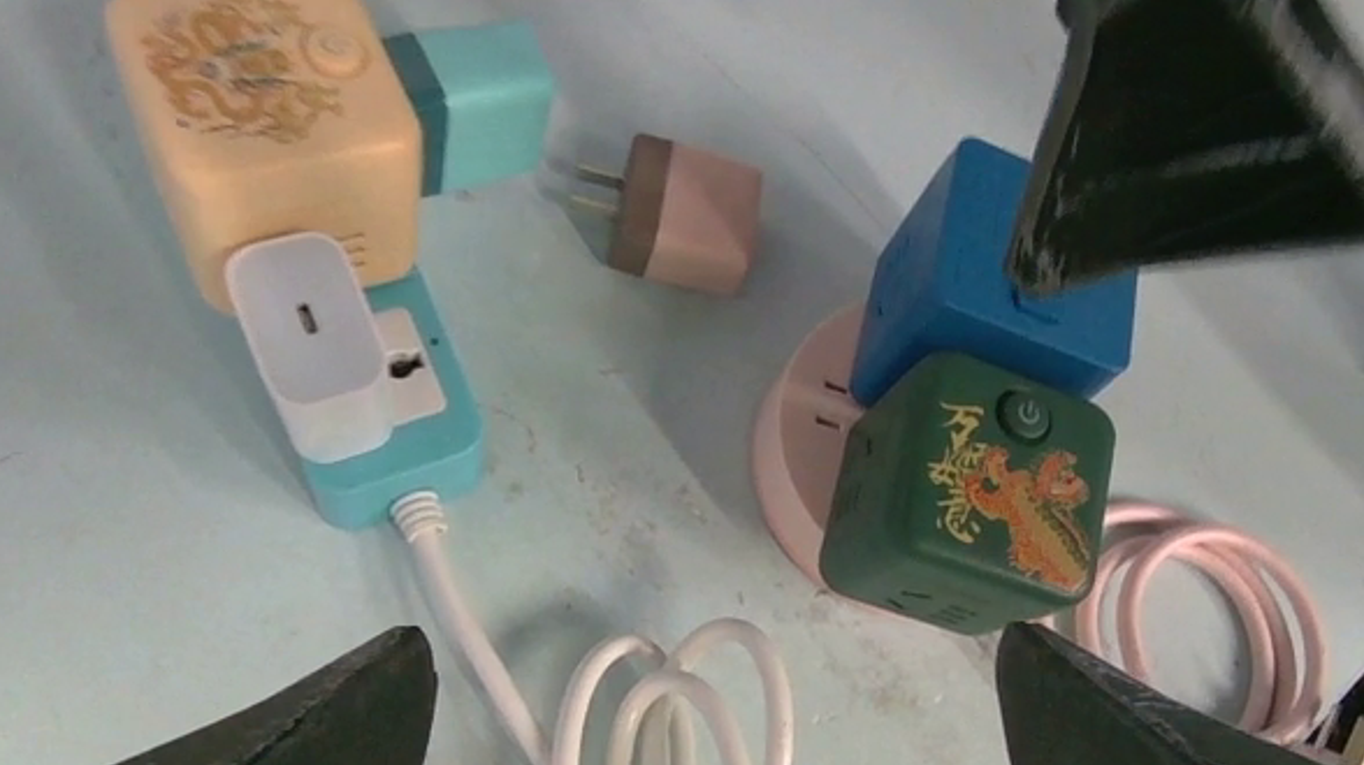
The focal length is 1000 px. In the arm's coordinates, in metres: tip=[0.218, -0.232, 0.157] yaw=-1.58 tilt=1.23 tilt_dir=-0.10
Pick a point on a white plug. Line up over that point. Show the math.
White plug: pixel (316, 346)
Spot straight below the gripper: (604, 748)
Gap right in the picture: about -0.077 m
Gap up in the picture: about 0.082 m
Picture right, in the arm's axes = (cos(yaw), sin(yaw)) = (cos(-1.58), sin(-1.58)) = (-0.009, -1.000)
Picture up, in the arm's axes = (-sin(yaw), cos(yaw)) = (1.000, -0.009)
Move = gap right * picture right + gap up * picture up = -0.077 * (-0.009, -1.000) + 0.082 * (1.000, -0.009) = (0.083, 0.076) m
Target = tip + move = (0.218, -0.232) + (0.083, 0.076) = (0.301, -0.156) m
Length of the move = sqrt(0.083^2 + 0.076^2) = 0.113 m
Lined up to begin with (within 0.02 m)? 0.113 >= 0.02, so no
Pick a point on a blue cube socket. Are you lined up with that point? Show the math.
Blue cube socket: pixel (945, 307)
Spot straight below the gripper: (604, 748)
Gap right in the picture: about 0.075 m
Gap up in the picture: about 0.106 m
Picture right, in the arm's axes = (cos(yaw), sin(yaw)) = (cos(-1.58), sin(-1.58)) = (-0.009, -1.000)
Picture up, in the arm's axes = (-sin(yaw), cos(yaw)) = (1.000, -0.009)
Move = gap right * picture right + gap up * picture up = 0.075 * (-0.009, -1.000) + 0.106 * (1.000, -0.009) = (0.105, -0.076) m
Target = tip + move = (0.218, -0.232) + (0.105, -0.076) = (0.323, -0.308) m
Length of the move = sqrt(0.105^2 + (-0.076)^2) = 0.130 m
Lined up (within 0.02 m)? 0.130 >= 0.02, so no
